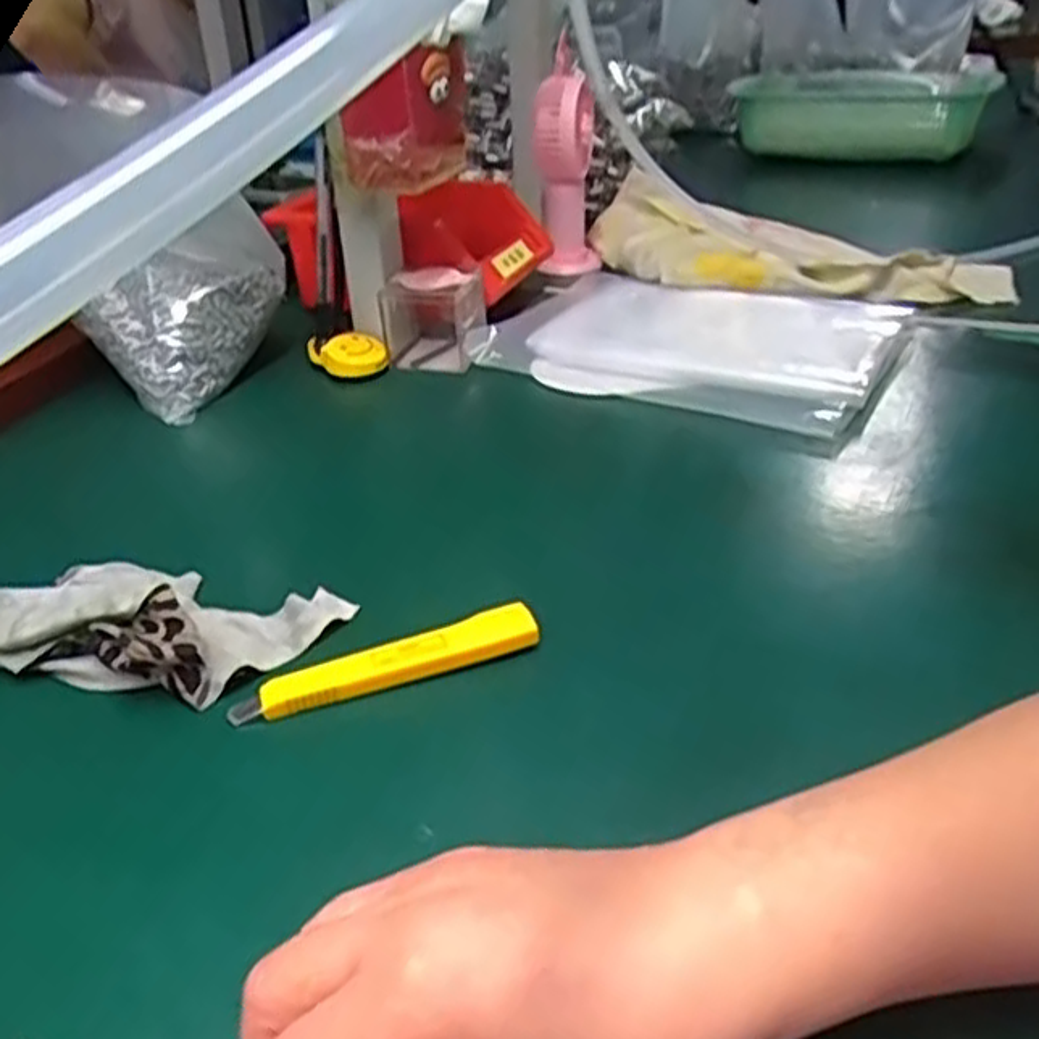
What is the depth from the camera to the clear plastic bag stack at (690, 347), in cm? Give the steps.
Edge pixels: (472, 333), (868, 409)
True size across the line of sight: about 27.7 cm
Size in pixels = sqrt((868 - 472)^2 + (409 - 333)^2) = 403 px
Focal length: about 990 px
Distance = focal length * true size / size in pixels = 990 * 27.7 / 403 = 68.0 cm
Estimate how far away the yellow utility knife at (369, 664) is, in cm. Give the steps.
Edge pixels: (226, 715), (536, 620)
True size across the line of sight: about 13.2 cm
Size in pixels = sqrt((536 - 226)^2 + (715 - 620)^2) = 324 px
Distance = focal length * true size / size in pixels = 990 * 13.2 / 324 = 40.3 cm
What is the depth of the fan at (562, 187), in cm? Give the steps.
Edge pixels: (561, 73), (569, 277)
True size across the line of sight: about 17.2 cm
Size in pixels = sqrt((569 - 561)^2 + (277 - 73)^2) = 204 px
Distance = focal length * true size / size in pixels = 990 * 17.2 / 204 = 83.5 cm
